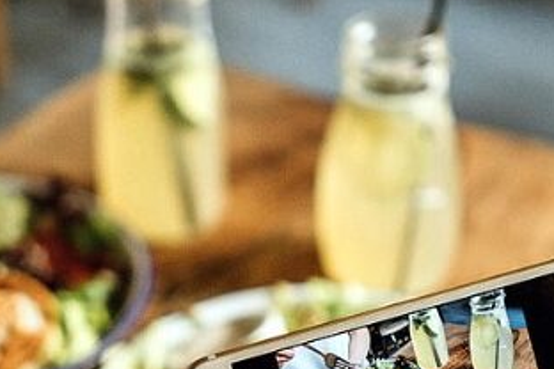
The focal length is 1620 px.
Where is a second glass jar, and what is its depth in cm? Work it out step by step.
Location: (389, 160)
Opposite edges: (386, 288), (389, 18)
Size in pixels = sqrt((389 - 386)^2 + (288 - 18)^2) = 270 px
True size: about 16.4 cm
Distance from the camera = focal length * true size / size in pixels = 1620 * 16.4 / 270 = 98.4 cm
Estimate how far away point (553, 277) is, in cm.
75.6
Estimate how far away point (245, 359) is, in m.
0.741
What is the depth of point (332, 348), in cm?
74.7
